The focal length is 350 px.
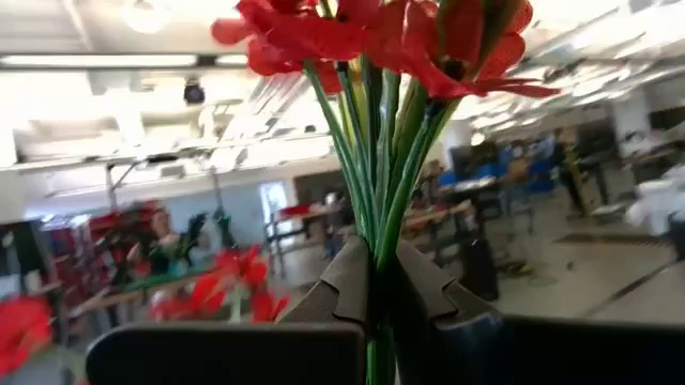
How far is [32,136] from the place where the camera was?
3.370m

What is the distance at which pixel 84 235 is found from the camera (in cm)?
285.2

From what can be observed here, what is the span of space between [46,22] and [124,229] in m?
1.628

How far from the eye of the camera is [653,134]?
4322 millimetres

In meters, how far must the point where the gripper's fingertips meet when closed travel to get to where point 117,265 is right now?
3.299

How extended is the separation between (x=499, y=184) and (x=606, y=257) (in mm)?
1535

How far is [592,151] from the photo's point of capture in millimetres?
4547

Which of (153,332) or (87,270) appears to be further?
(87,270)

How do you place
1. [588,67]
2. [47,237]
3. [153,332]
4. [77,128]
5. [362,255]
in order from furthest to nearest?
[588,67]
[77,128]
[47,237]
[362,255]
[153,332]

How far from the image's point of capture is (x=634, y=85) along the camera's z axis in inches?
174.96

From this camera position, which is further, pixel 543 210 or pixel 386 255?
pixel 543 210

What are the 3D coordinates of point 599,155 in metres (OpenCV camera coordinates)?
(3.352, -0.528, 4.514)

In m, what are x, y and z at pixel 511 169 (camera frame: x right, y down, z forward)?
(2.290, -0.362, 4.762)

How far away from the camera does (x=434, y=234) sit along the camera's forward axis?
13.495 ft

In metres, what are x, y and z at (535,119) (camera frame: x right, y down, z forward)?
(2.715, -1.090, 4.905)

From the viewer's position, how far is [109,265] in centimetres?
277.9

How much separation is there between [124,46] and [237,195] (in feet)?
6.091

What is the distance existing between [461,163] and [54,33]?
4.426m

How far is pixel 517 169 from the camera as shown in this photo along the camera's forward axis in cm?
475.3

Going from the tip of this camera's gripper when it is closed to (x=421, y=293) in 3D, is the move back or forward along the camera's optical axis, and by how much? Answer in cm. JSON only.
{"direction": "back", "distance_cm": 4.0}

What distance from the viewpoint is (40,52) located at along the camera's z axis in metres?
2.616

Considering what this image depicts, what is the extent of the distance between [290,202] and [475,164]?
256.4cm

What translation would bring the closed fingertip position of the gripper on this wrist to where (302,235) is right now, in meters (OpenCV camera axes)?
(-0.539, 0.479, 4.217)

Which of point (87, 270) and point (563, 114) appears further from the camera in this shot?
point (563, 114)

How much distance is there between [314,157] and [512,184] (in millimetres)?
2720

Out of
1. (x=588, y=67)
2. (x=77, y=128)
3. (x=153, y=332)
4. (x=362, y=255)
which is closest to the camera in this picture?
(x=153, y=332)

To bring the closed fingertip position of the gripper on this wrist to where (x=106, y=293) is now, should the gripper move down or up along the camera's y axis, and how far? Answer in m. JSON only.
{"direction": "down", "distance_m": 0.686}
